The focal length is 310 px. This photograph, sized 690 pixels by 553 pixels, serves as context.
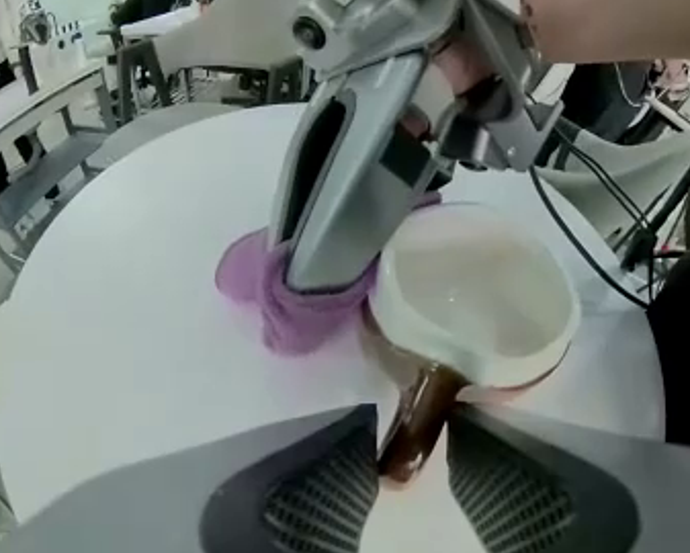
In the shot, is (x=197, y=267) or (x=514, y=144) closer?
(x=514, y=144)

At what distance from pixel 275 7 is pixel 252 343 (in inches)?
34.28

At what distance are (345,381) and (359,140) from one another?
121 millimetres

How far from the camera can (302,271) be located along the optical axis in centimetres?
11.4

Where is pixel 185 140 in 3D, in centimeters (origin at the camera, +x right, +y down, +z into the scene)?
(-16.2, -13.1, 28.2)

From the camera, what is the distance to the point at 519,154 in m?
0.144

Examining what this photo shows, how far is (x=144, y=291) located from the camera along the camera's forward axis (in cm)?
18.2

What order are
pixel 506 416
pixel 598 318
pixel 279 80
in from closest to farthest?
pixel 506 416 < pixel 598 318 < pixel 279 80

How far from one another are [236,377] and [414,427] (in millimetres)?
97

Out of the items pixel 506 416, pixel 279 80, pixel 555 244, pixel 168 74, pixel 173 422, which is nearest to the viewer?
pixel 506 416

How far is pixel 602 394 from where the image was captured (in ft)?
0.497

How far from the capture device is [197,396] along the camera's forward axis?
0.493ft

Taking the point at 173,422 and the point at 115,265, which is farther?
the point at 115,265

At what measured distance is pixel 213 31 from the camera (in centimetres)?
68.2

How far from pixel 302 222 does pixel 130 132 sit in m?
0.845

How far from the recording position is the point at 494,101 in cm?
11.6

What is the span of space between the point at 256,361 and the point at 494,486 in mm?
128

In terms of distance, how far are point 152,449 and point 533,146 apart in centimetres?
25.3

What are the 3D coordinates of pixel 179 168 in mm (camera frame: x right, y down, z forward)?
(-148, -91, 254)

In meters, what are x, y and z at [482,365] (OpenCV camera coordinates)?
(0.049, 0.033, 0.103)

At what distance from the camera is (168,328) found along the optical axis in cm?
17.0

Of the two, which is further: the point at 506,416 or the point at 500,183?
the point at 500,183

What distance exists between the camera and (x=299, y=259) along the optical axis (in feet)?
0.378
